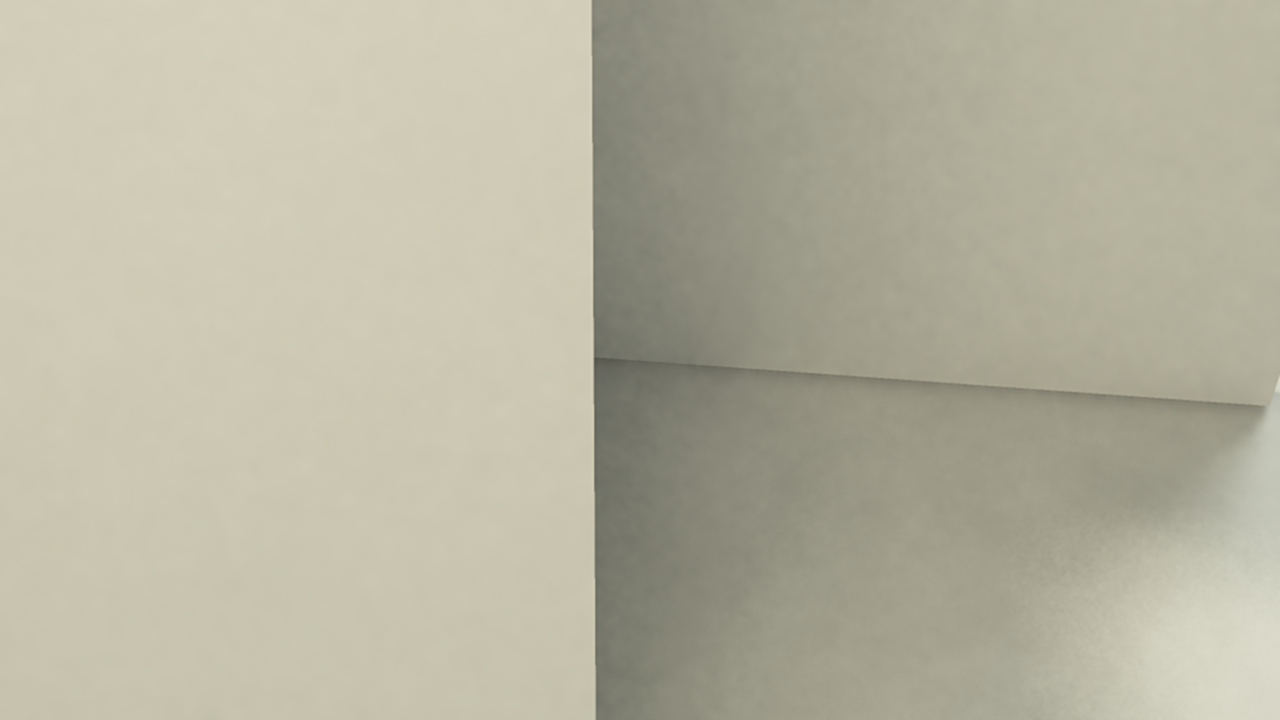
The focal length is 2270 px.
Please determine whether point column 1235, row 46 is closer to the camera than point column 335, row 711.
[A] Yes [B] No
[B] No
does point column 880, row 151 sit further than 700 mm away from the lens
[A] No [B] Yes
[B] Yes
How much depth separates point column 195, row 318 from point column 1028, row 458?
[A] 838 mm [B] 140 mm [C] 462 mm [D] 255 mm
[C] 462 mm
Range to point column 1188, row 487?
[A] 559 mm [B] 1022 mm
[B] 1022 mm
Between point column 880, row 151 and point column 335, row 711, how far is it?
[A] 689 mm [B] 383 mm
[B] 383 mm
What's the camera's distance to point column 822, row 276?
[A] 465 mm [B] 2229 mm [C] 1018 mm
[C] 1018 mm
